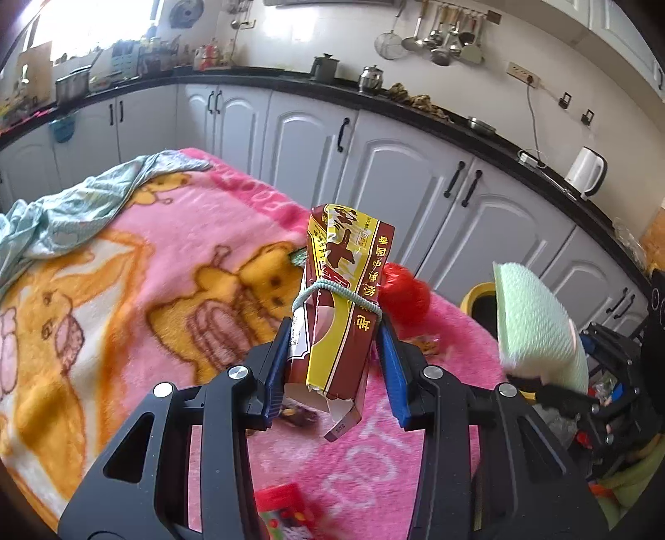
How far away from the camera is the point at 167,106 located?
43.21 inches

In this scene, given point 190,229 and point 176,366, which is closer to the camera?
point 176,366

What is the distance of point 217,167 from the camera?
47.9cm

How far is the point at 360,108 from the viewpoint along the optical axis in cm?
71.6

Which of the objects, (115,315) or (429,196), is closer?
(115,315)

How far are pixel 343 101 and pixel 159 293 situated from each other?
785 millimetres

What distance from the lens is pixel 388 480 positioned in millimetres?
152

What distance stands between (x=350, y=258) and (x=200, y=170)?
1.545 ft

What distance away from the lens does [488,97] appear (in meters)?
0.848

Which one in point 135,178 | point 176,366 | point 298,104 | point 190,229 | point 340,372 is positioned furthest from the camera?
point 298,104

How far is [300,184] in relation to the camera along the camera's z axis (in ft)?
3.318

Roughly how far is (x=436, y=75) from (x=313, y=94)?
683 mm

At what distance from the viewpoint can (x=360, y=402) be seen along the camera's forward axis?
9.2 centimetres

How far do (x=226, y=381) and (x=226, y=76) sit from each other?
1318 mm

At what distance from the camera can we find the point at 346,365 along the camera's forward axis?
0.088 m

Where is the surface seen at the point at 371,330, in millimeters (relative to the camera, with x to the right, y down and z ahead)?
(16, 27, 101)

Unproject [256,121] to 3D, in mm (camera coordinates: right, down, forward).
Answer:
(-328, -620, 956)
